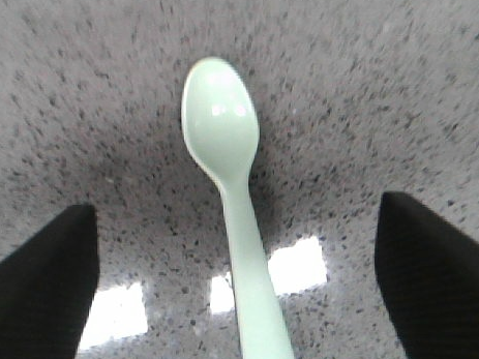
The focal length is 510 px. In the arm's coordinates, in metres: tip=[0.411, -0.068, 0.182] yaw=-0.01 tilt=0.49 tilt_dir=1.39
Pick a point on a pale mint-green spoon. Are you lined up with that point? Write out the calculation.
Pale mint-green spoon: pixel (219, 120)
Going straight down, the gripper lands at: (206, 196)
Gap right in the image ≈ 0.005 m
Gap up in the image ≈ 0.033 m
Image right, in the arm's axes = (cos(yaw), sin(yaw)) = (cos(-0.01), sin(-0.01)) = (1.000, -0.010)
Image up, in the arm's axes = (-sin(yaw), cos(yaw)) = (0.010, 1.000)
Move = gap right × image right + gap up × image up = 0.005 × (1.000, -0.010) + 0.033 × (0.010, 1.000) = (0.005, 0.033) m
Goal = tip + move = (0.411, -0.068) + (0.005, 0.033) = (0.416, -0.035) m
Distance to move = √(0.005² + 0.033²) = 0.033 m
Lined up (within 0.02 m)? 0.033 ≥ 0.02, so no
